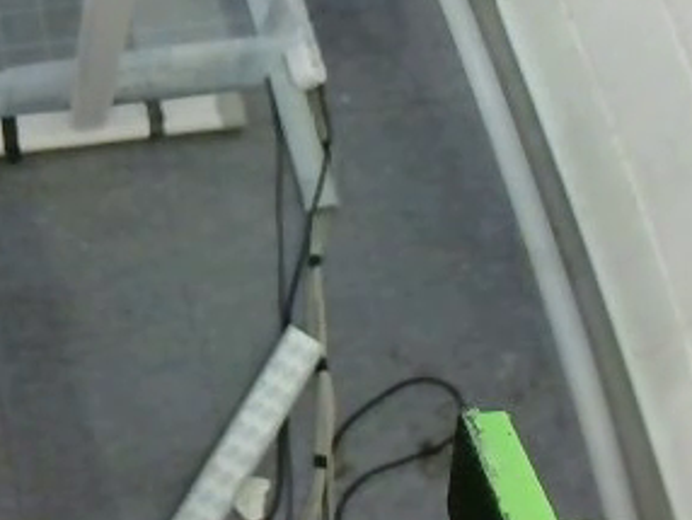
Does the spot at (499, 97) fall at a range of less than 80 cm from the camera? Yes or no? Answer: No
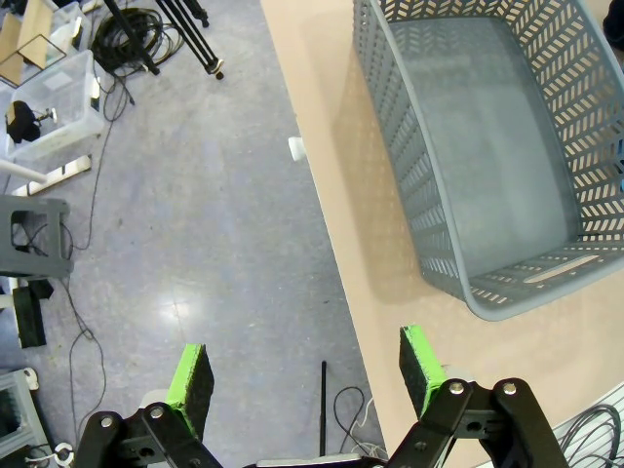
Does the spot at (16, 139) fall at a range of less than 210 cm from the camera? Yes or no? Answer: Yes
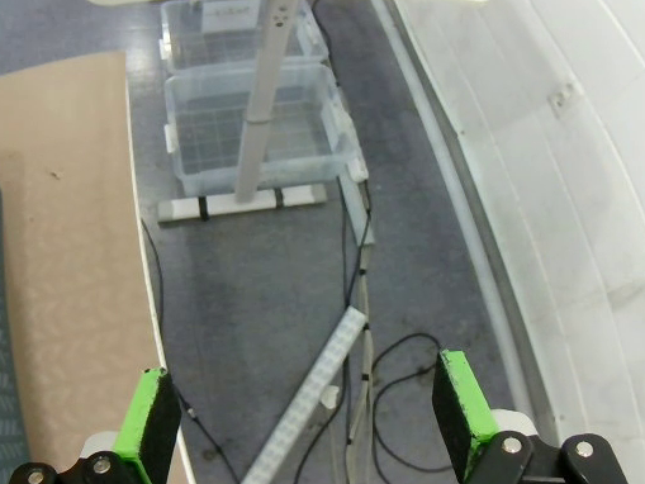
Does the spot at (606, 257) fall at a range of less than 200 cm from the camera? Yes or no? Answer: Yes
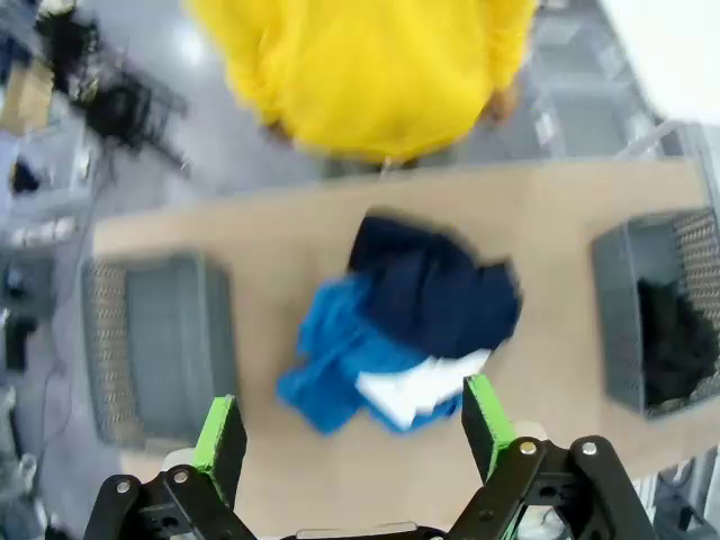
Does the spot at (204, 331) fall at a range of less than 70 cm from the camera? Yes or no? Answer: Yes
